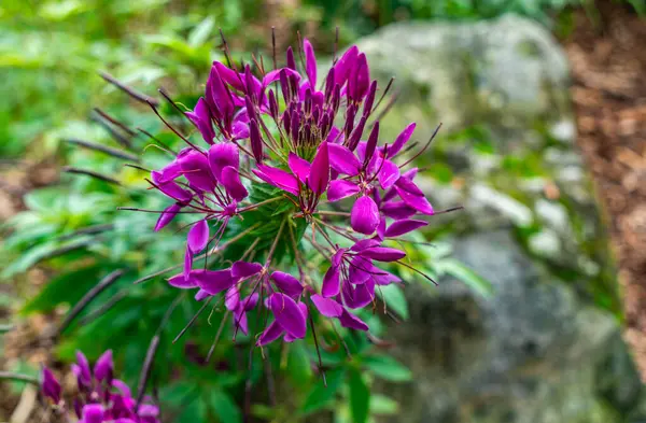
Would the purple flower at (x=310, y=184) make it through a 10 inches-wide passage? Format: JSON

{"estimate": true}

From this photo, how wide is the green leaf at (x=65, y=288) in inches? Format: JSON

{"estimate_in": 0.7}

